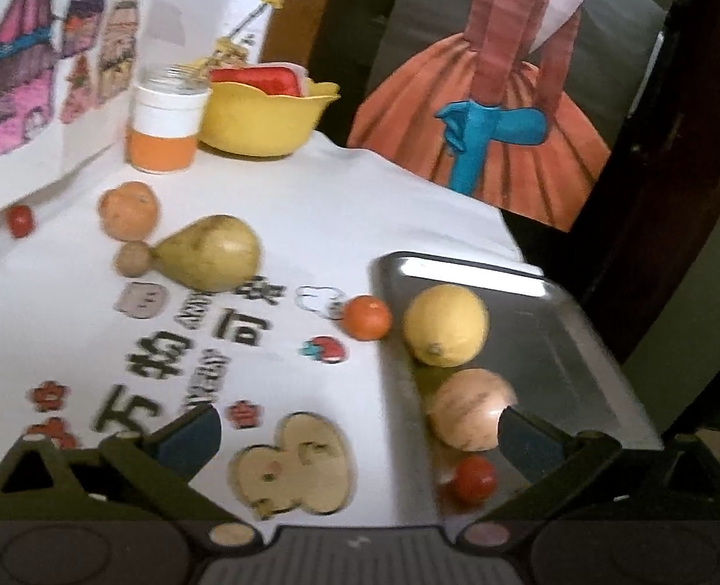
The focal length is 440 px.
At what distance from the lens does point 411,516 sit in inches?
7.60

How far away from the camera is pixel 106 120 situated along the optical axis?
34.4 centimetres

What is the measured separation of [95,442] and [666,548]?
0.216 m

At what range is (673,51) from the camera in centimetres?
72.4

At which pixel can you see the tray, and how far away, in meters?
(578, 342), 0.366 meters

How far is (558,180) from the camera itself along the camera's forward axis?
3.065ft

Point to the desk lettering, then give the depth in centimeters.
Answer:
[180,361], 23.3 centimeters

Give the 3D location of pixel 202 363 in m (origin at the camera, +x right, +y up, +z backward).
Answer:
(-0.091, -0.041, -0.238)

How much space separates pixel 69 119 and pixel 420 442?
1.143 ft

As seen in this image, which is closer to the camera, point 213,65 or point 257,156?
point 213,65

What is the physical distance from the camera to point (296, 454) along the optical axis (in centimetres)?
20.8

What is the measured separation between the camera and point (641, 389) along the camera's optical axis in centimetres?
78.2

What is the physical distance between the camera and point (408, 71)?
80.2cm

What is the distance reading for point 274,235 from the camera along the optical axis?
1.266 feet

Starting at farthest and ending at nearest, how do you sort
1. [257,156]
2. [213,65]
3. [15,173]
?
[257,156]
[213,65]
[15,173]

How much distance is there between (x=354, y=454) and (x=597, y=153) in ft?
3.200

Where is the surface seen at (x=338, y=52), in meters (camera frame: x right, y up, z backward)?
(-0.042, 0.481, -0.778)

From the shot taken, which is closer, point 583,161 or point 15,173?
point 15,173

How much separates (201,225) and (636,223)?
40.87 inches
